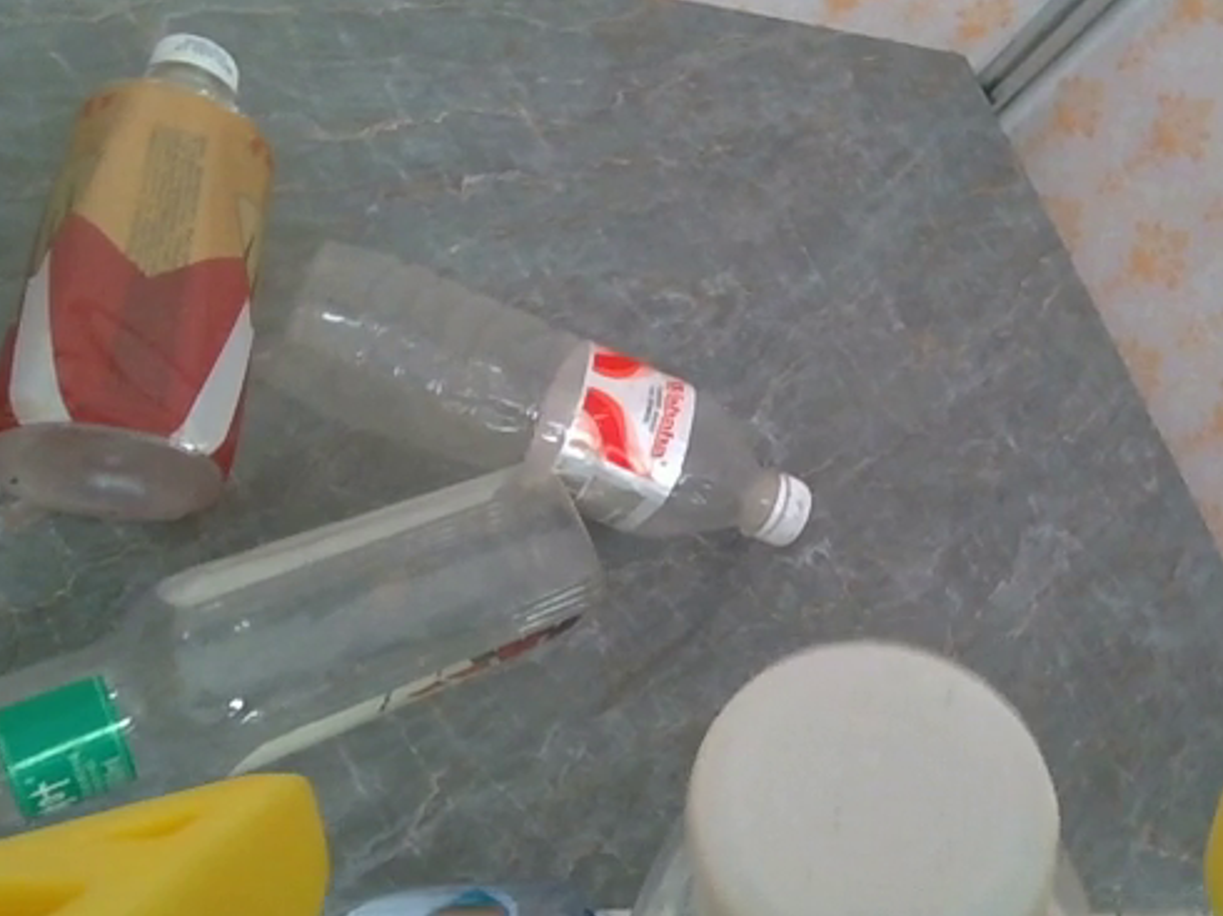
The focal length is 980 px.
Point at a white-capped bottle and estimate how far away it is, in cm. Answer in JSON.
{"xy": [410, 358], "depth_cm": 35.0}
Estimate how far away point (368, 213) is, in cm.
43.4
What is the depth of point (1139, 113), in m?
0.756
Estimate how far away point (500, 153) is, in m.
0.489
